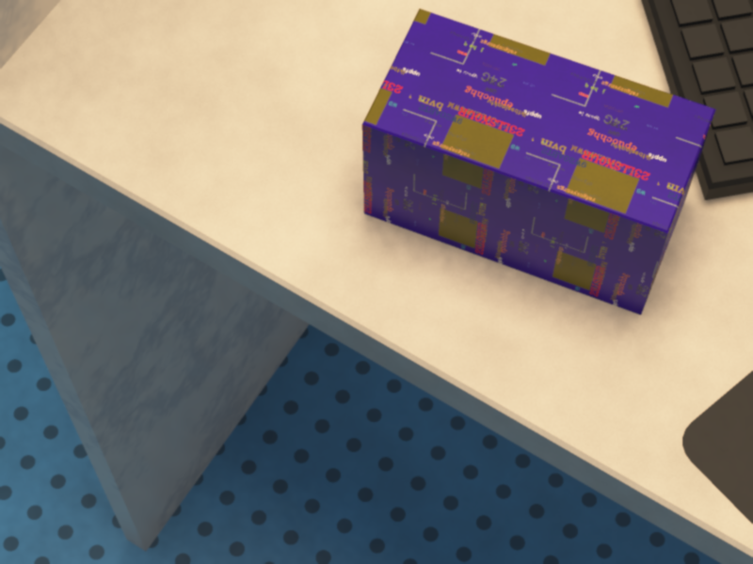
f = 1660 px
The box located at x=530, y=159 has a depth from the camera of 67.2 centimetres.
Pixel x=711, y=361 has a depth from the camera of 71.7 centimetres.
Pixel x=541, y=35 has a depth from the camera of 79.2 centimetres.
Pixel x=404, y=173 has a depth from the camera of 70.1 centimetres.
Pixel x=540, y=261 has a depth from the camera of 72.1 centimetres.
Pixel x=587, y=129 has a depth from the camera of 67.8 centimetres.
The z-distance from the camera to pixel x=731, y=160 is 74.1 centimetres.
